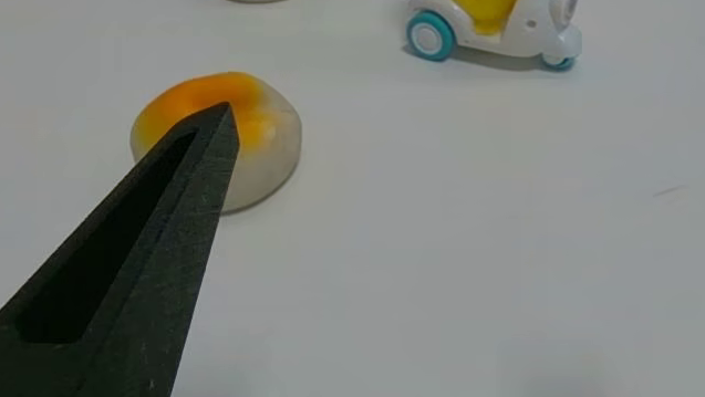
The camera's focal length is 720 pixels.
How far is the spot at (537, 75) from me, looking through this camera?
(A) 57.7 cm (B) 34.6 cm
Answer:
(B)
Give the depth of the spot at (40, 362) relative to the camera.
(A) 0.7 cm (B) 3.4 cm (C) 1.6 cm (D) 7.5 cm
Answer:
(D)
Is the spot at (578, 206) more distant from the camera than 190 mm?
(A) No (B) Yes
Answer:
(B)
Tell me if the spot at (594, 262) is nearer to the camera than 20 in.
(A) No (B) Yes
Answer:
(B)
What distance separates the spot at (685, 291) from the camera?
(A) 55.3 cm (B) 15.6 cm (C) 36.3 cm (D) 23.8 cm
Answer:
(D)
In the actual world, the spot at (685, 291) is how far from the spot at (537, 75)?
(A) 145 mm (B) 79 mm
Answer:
(A)
